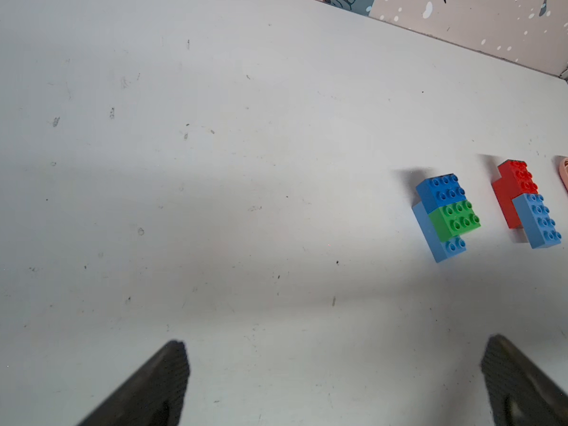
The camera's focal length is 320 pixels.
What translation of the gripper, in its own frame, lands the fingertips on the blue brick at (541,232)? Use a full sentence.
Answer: Using the gripper's own axes, the move from the fingertips to the blue brick at (541,232) is 25.6 cm right, 15.2 cm down and 25.4 cm forward.
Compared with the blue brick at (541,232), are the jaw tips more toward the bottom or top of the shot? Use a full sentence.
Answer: The jaw tips are nearer the bottom of the shot than the blue brick at (541,232).
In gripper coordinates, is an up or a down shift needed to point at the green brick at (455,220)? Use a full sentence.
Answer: To aim directly at the green brick at (455,220), the end effector must shift, in its own frame, down.
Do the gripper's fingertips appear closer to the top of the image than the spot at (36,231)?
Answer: No.
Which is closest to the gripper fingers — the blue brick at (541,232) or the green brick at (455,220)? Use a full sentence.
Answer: Of the two candidates, the blue brick at (541,232) and the green brick at (455,220), the one nearest the TCP is the green brick.
